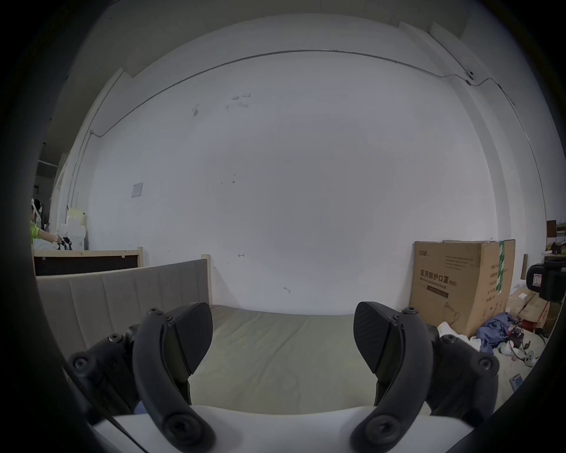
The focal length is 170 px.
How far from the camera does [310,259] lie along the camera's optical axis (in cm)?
108.9

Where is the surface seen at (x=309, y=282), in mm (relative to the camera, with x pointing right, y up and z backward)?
(174, -370, -1077)

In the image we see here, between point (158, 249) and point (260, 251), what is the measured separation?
1.045 metres

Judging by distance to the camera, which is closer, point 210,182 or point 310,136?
point 310,136

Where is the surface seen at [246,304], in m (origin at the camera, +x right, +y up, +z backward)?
(-0.277, -0.572, -1.132)

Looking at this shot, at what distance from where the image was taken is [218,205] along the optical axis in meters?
1.222

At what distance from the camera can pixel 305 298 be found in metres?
1.072

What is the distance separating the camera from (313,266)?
3.546ft

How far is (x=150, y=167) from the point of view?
1404mm

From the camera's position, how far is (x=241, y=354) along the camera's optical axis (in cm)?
57.8

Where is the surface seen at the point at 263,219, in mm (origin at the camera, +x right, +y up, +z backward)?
(-136, 51, -1157)

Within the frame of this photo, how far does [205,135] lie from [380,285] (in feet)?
6.289

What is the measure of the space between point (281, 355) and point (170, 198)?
151.9cm

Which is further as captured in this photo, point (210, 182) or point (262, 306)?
point (210, 182)

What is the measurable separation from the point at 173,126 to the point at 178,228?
1.201 m

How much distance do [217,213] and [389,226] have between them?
1273mm

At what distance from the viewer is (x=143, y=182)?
4.609ft

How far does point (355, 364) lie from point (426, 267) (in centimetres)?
77.3

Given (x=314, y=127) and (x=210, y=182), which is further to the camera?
(x=210, y=182)

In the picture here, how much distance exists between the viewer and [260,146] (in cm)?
120.3

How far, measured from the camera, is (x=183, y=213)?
1.273m
